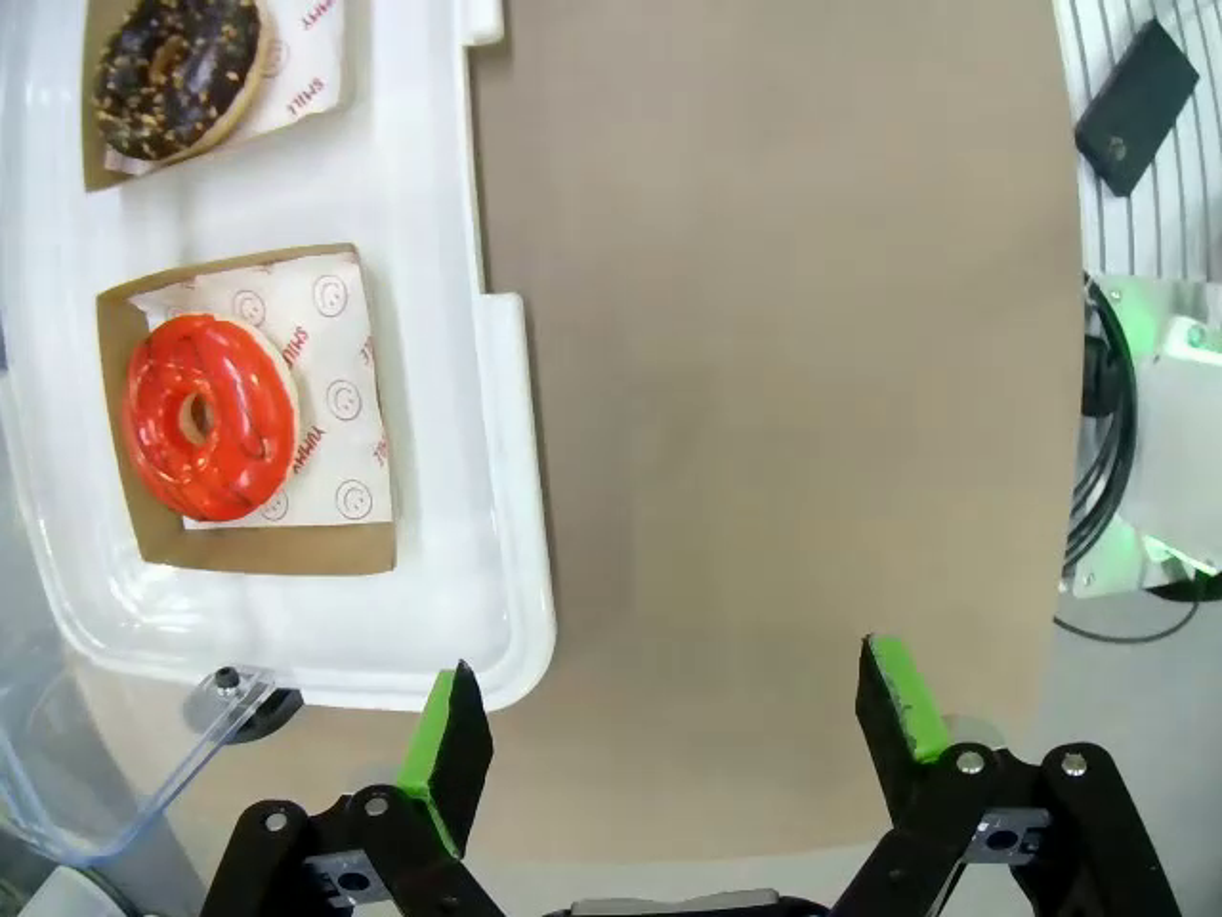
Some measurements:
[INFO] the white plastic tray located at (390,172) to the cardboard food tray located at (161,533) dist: 8 in.
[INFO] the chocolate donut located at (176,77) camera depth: 8 in.
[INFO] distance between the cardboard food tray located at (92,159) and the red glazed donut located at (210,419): 6 in.
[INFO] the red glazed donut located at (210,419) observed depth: 10 in.
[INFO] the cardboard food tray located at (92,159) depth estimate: 9 in.
